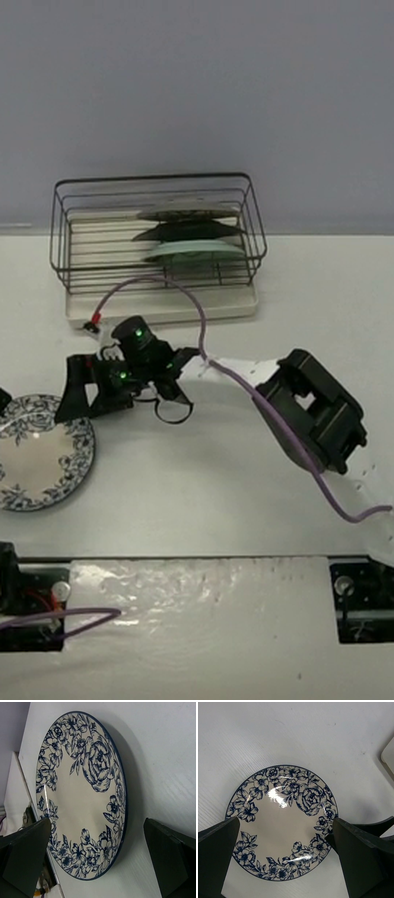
Prompt: How far ahead of your fingertips is the plate at x=281, y=824, counting only the way the gripper faces (cm)?
Response: Approx. 8.0 cm.

Prompt: Give the lateral move that would center the gripper on the plate at x=281, y=824. (Unit: cm)
Response: 1.5 cm left.

